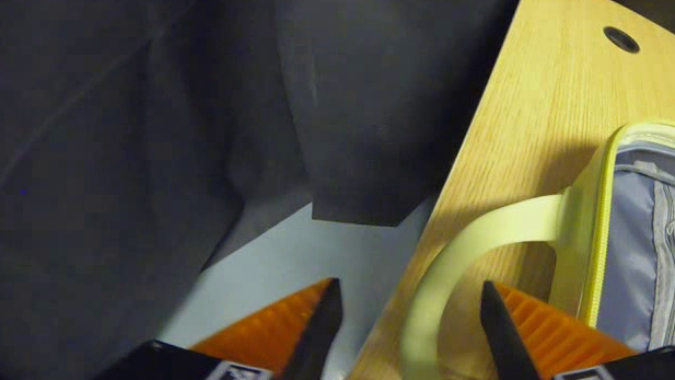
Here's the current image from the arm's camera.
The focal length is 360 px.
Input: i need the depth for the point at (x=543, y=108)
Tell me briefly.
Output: Around 0.234 m.
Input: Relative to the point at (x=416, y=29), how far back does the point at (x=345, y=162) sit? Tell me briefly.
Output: My estimate is 0.292 m.
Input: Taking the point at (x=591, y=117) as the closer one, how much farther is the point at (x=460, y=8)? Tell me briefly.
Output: 0.218 m, approximately.
